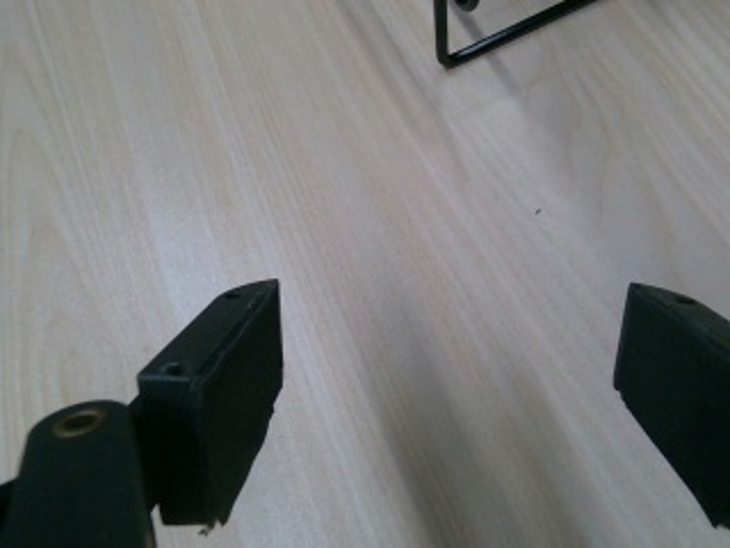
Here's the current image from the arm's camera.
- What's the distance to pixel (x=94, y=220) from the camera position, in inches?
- 7.0 inches
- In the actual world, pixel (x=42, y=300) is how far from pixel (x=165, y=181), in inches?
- 2.2 inches
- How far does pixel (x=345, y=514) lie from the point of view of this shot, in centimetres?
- 13.4 centimetres
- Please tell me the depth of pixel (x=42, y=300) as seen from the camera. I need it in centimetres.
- 17.2 centimetres
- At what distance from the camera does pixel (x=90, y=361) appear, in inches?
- 6.4 inches
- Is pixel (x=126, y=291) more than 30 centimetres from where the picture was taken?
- nope
